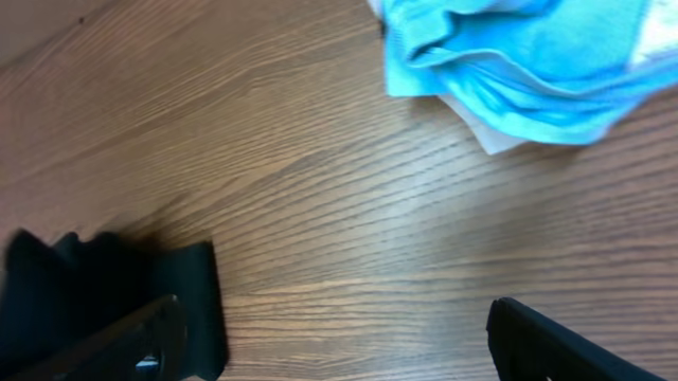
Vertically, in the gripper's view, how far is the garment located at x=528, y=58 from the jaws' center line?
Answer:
Moving 6.0 centimeters up aligns it.
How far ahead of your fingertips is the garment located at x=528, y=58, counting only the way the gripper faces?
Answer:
10.1 centimeters or so.
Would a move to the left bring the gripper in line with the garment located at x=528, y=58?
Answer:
No.
